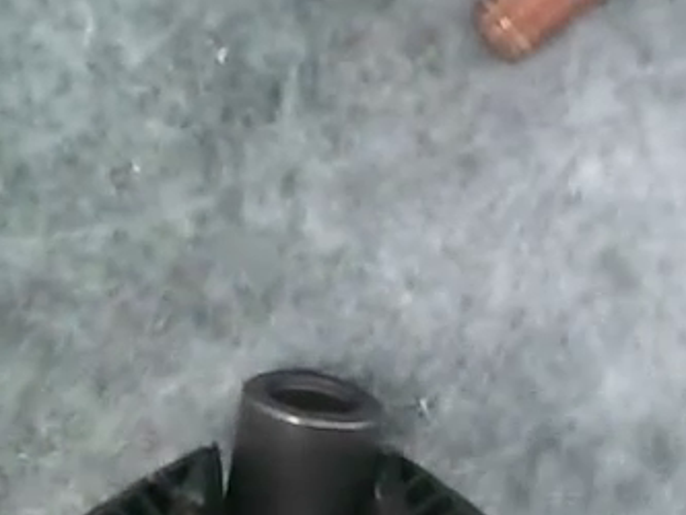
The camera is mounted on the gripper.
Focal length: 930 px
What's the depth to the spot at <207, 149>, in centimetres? 12 centimetres
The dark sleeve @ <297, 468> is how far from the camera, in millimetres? 109 millimetres
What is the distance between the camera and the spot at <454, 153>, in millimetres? 119 millimetres
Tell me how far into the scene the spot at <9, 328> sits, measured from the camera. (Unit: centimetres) 12 centimetres
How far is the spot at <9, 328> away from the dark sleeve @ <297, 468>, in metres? 0.05 metres
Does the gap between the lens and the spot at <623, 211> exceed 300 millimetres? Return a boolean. false
